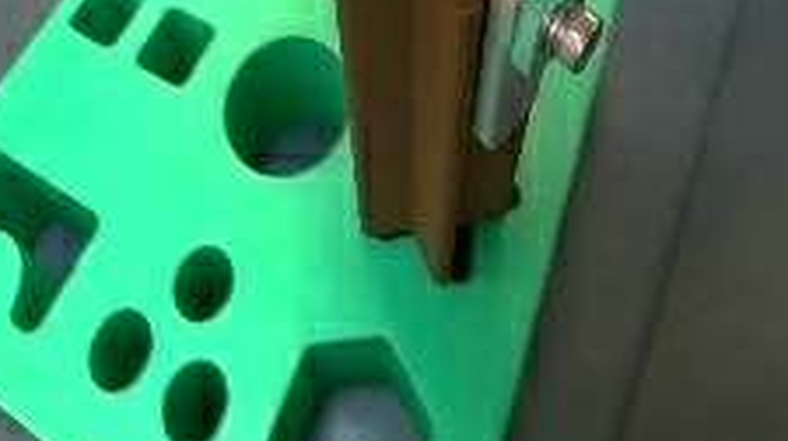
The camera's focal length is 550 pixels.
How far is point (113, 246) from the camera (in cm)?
20.2
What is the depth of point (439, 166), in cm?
14.4
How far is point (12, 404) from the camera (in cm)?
18.0
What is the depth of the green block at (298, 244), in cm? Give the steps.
True size ≈ 22.9 cm
Opposite edges: (25, 52), (512, 395)
Size in pixels = √((512 - 25)² + (395 - 52)²) = 596 px
Distance from the camera = focal length × true size / size in pixels = 550 × 22.9 / 596 = 21.1 cm
